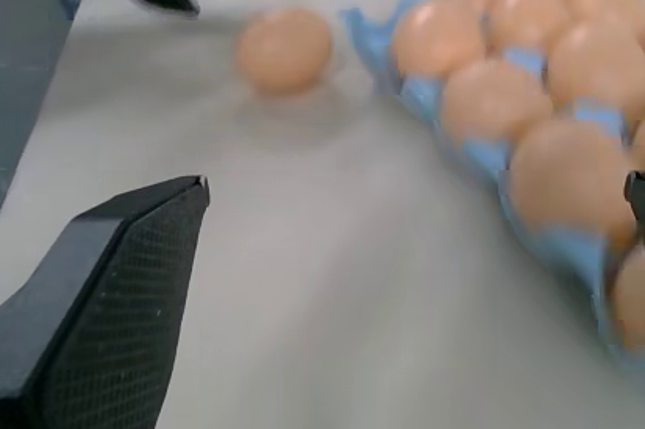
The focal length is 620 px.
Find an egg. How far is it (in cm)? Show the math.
Location: (281, 55)
Edge pixels: (235, 51), (331, 51)
Size in pixels = 331 - 235 = 96 px
Physical size ≈ 4.5 cm
Distance = focal length · physical size / size in pixels = 620 · 4.5 / 96 = 29.1 cm
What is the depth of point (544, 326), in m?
0.194
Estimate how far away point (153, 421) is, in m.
0.078
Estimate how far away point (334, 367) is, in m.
0.179
